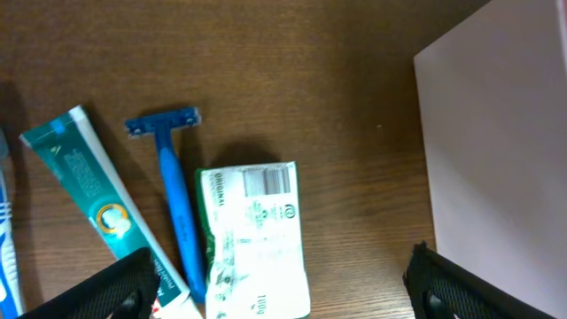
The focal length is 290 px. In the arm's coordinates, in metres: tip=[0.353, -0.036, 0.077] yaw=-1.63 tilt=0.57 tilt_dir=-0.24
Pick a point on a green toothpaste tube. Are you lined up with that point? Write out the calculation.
Green toothpaste tube: pixel (64, 141)
Where the gripper would land: (269, 235)
Offset right in the picture: about -0.116 m
Offset up in the picture: about 0.049 m
Picture right, in the arm's axes = (cos(yaw), sin(yaw)) = (cos(-1.63), sin(-1.63)) = (-0.059, -0.998)
Picture up, in the arm's axes = (-sin(yaw), cos(yaw)) = (0.998, -0.059)
Move = offset right * picture right + offset up * picture up = -0.116 * (-0.059, -0.998) + 0.049 * (0.998, -0.059) = (0.056, 0.113) m
Target = tip + move = (0.353, -0.036) + (0.056, 0.113) = (0.409, 0.077) m
Distance to move = sqrt(0.056^2 + 0.113^2) = 0.126 m
Lined up (within 0.02 m)? 0.126 >= 0.02, so no
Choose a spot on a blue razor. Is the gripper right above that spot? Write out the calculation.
Blue razor: pixel (158, 124)
Where the gripper would land: (269, 235)
Offset right in the picture: about -0.066 m
Offset up in the picture: about 0.061 m
Picture right, in the arm's axes = (cos(yaw), sin(yaw)) = (cos(-1.63), sin(-1.63)) = (-0.059, -0.998)
Picture up, in the arm's axes = (-sin(yaw), cos(yaw)) = (0.998, -0.059)
Move = offset right * picture right + offset up * picture up = -0.066 * (-0.059, -0.998) + 0.061 * (0.998, -0.059) = (0.065, 0.062) m
Target = tip + move = (0.353, -0.036) + (0.065, 0.062) = (0.418, 0.026) m
Distance to move = sqrt(0.065^2 + 0.062^2) = 0.090 m
Lined up (within 0.02 m)? 0.090 >= 0.02, so no
